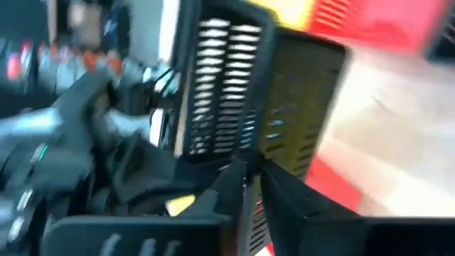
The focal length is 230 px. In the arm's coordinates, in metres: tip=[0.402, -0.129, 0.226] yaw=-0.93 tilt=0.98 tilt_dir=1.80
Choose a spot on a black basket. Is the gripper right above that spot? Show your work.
Black basket: pixel (231, 60)
Spot straight below the gripper: (298, 162)
Offset right in the picture ≈ -0.050 m
Offset up in the picture ≈ 0.066 m
Picture right, in the arm's axes = (cos(yaw), sin(yaw)) = (cos(-0.93), sin(-0.93)) = (0.598, -0.802)
Picture up, in the arm's axes = (-sin(yaw), cos(yaw)) = (0.802, 0.598)
Move = offset right · picture right + offset up · picture up = -0.050 · (0.598, -0.802) + 0.066 · (0.802, 0.598) = (0.023, 0.080) m
New position = tip + move = (0.402, -0.129) + (0.023, 0.080) = (0.425, -0.049) m
Distance to move = √(0.023² + 0.080²) = 0.083 m
Lined up (within 0.02 m)? 0.083 ≥ 0.02, so no
